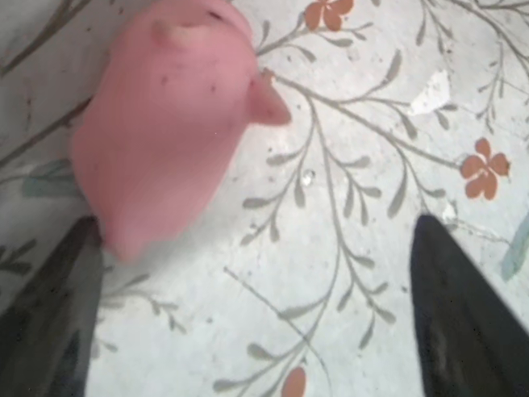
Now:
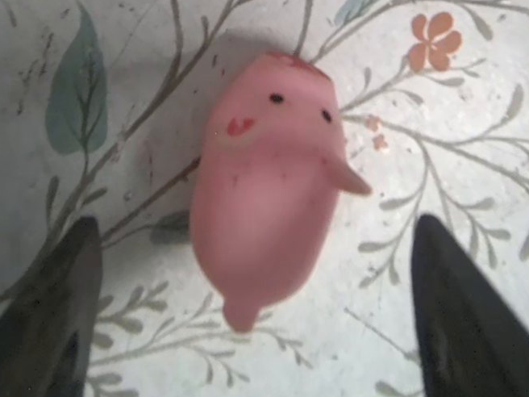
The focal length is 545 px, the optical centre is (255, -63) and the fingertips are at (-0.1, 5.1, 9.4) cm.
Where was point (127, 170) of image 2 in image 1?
out of view
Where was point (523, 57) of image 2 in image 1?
[404, 25]
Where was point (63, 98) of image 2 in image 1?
out of view
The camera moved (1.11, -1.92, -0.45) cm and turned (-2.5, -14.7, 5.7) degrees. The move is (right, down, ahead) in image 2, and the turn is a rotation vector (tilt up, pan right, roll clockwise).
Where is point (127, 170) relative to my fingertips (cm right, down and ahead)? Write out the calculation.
Match in image 1: out of view, so can't triangulate
Estimated depth ≈ 12.8 cm
Right of the camera ≈ -3.0 cm
Down from the camera ≈ 5.1 cm
From the fingertips = (right, down, depth) − fingertips = (-3.0, 5.1, 12.8) − (-0.1, 5.1, 9.4) = (-2.9, 0.0, 3.4) cm
Is that point where the fingertips would close? no
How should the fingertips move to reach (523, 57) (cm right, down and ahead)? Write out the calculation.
Match in image 1: (404, 25)
Lens distortion: small
With the camera's turn undone = (404, 25) rotated by (2.5, 14.7, -5.7) degrees = (576, -15)
Disparity in y = -15 − 57 = -72 px
Pixels from centre = -15 − (-63) = 48 px
Depth = (focal length × move down − pixels from centre × move ahead) ÷ disparity = (545 × (-1.92) − 48 × (-0.45)) ÷ (-72) = (-1046.4 − (-21.6)) ÷ (-72) = -1024.8 ÷ (-72) = 14.2 cm
Right of the camera ≈ 7.1 cm
Down from the camera ≈ 2.9 cm
From the fingertips = (right, down, depth) − fingertips = (7.1, 2.9, 14.2) − (-0.1, 5.1, 9.4) = (7.2, -2.2, 4.8) cm
Is that point where the fingertips would close? no
